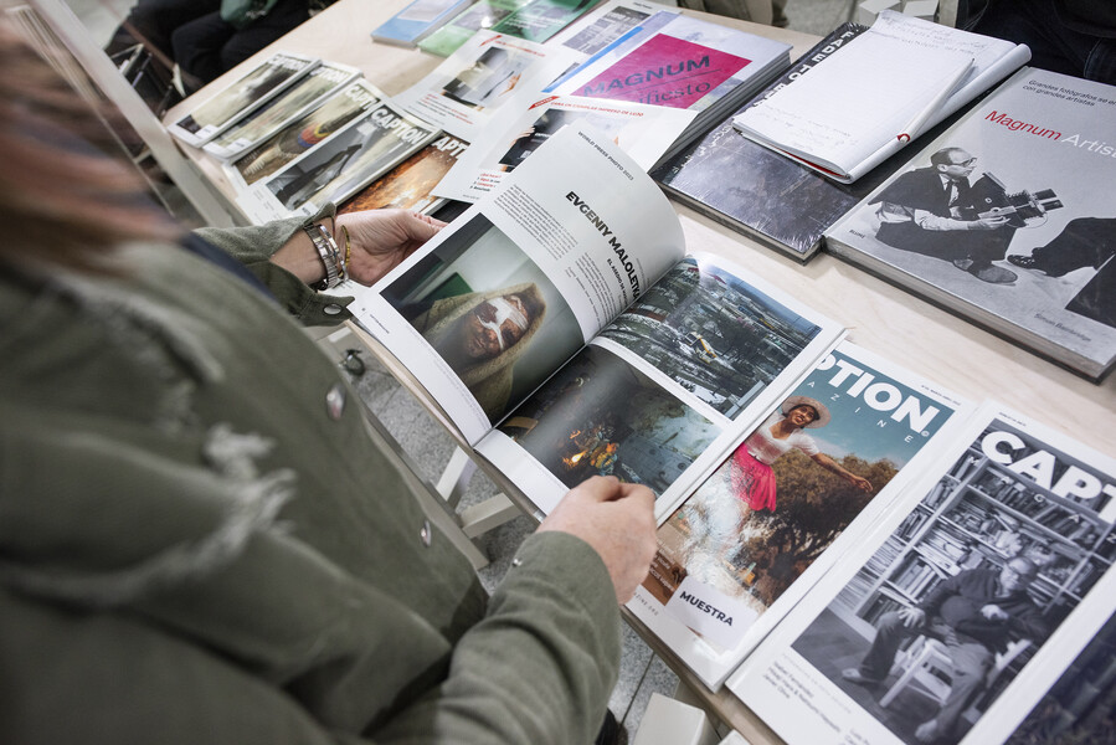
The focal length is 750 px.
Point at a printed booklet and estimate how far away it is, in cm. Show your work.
Position in the image: (590, 330)
Endpoints: (355, 289), (791, 386)
Size in pixels = √((791 - 355)² + (386 - 289)²) = 447 px
Physical size ≈ 36.0 cm
Depth = focal length · physical size / size in pixels = 750 · 36.0 / 447 = 60.4 cm
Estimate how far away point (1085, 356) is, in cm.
51.4
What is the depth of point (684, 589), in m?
0.51
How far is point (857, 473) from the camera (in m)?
0.52
